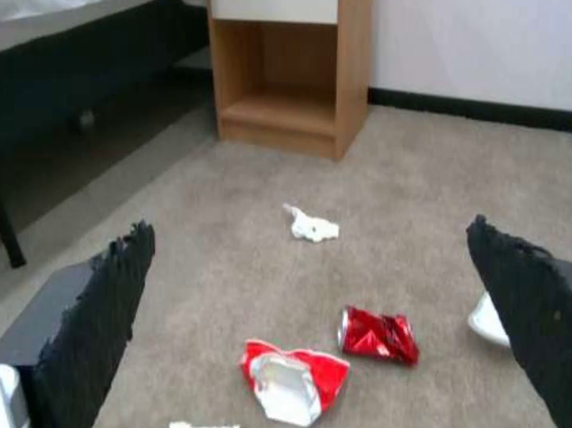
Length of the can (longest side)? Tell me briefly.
Best guess, 113 mm.
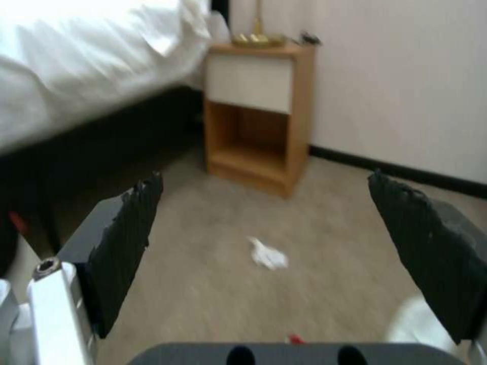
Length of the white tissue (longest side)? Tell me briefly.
Best guess, 118 mm.
